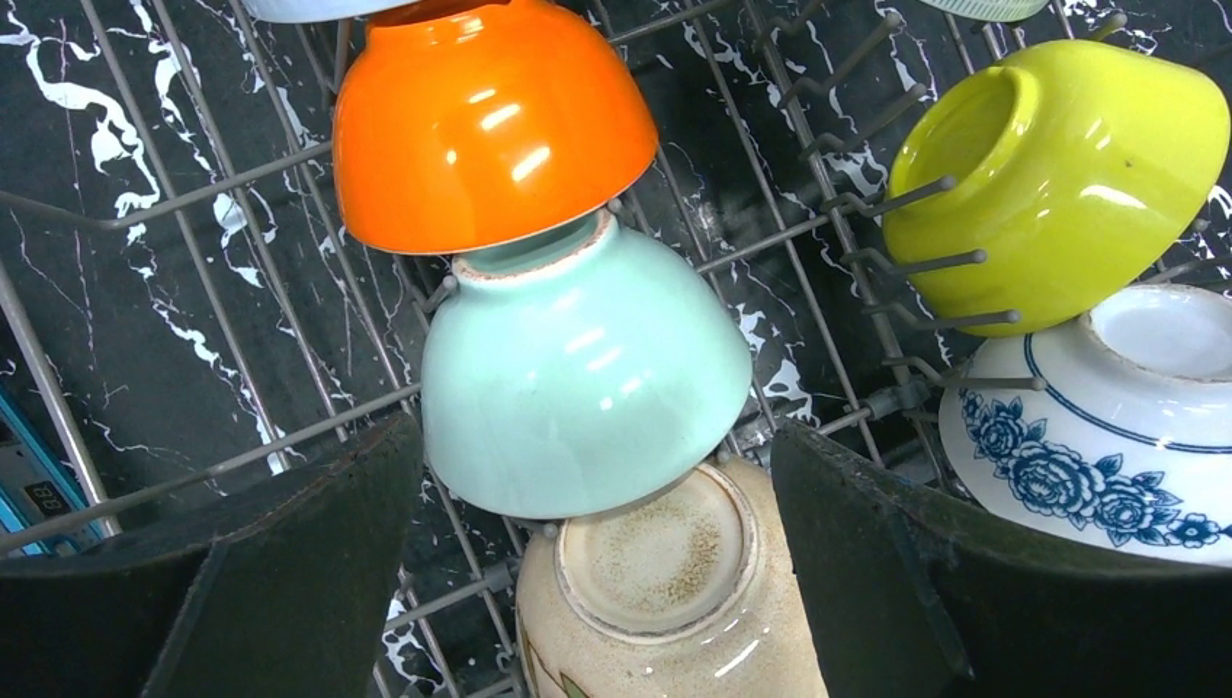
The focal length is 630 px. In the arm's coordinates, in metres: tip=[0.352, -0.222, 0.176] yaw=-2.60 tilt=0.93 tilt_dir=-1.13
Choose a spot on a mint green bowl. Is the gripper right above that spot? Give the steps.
Mint green bowl: pixel (587, 362)
Spot straight below the gripper: (582, 422)
Error right in the image ≈ 0.002 m
Error up in the image ≈ 0.016 m
Image right, in the arm's axes = (cos(yaw), sin(yaw)) = (cos(-2.60), sin(-2.60)) = (-0.857, -0.516)
Image up, in the arm's axes = (-sin(yaw), cos(yaw)) = (0.516, -0.857)
Move = error right × image right + error up × image up = 0.002 × (-0.857, -0.516) + 0.016 × (0.516, -0.857) = (0.007, -0.015) m
Goal = tip + move = (0.352, -0.222) + (0.007, -0.015) = (0.359, -0.237) m
Length of the move = √(0.007² + (-0.015)²) = 0.017 m
Lined up (within 0.02 m)? 0.017 < 0.02, so yes
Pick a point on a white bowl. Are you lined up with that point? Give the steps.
White bowl: pixel (1093, 458)
Spot straight below the gripper: (582, 422)
Error right in the image ≈ 0.156 m
Error up in the image ≈ -0.012 m
Image right, in the arm's axes = (cos(yaw), sin(yaw)) = (cos(-2.60), sin(-2.60)) = (-0.857, -0.516)
Image up, in the arm's axes = (-sin(yaw), cos(yaw)) = (0.516, -0.857)
Move = error right × image right + error up × image up = 0.156 × (-0.857, -0.516) + (-0.012) × (0.516, -0.857) = (-0.140, -0.070) m
Goal = tip + move = (0.352, -0.222) + (-0.140, -0.070) = (0.212, -0.292) m
Length of the move = √((-0.140)² + (-0.070)²) = 0.157 m
Lined up (within 0.02 m)? 0.157 ≥ 0.02, so no
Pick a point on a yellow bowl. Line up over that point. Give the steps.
Yellow bowl: pixel (1075, 134)
Spot straight below the gripper: (582, 422)
Error right in the image ≈ 0.148 m
Error up in the image ≈ 0.086 m
Image right, in the arm's axes = (cos(yaw), sin(yaw)) = (cos(-2.60), sin(-2.60)) = (-0.857, -0.516)
Image up, in the arm's axes = (-sin(yaw), cos(yaw)) = (0.516, -0.857)
Move = error right × image right + error up × image up = 0.148 × (-0.857, -0.516) + 0.086 × (0.516, -0.857) = (-0.082, -0.150) m
Goal = tip + move = (0.352, -0.222) + (-0.082, -0.150) = (0.270, -0.372) m
Length of the move = √((-0.082)² + (-0.150)²) = 0.171 m
Lined up already (within 0.02 m)? 0.171 ≥ 0.02, so no
